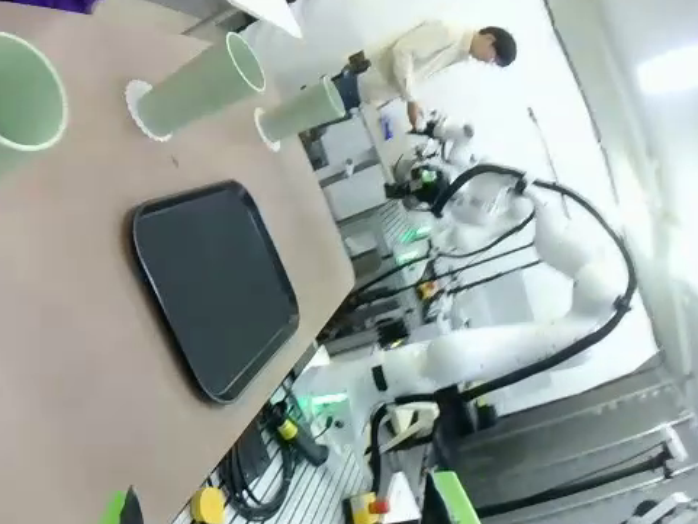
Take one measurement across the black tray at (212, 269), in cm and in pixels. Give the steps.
True span ≈ 27.3 cm
Opposite edges: (177, 194), (258, 370)
Span in pixels = √((258 − 177)² + (370 − 194)²) = 194 px
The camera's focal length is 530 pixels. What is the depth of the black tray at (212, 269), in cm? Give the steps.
Depth = focal length × true span / span in pixels = 530 × 27.3 / 194 = 74.6 cm
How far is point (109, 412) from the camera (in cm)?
47.5
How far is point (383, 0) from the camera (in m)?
2.987
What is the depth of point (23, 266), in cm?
43.0
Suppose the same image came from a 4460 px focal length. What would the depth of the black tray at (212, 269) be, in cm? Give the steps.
Depth = focal length × true span / span in pixels = 4460 × 27.3 / 194 = 627.6 cm
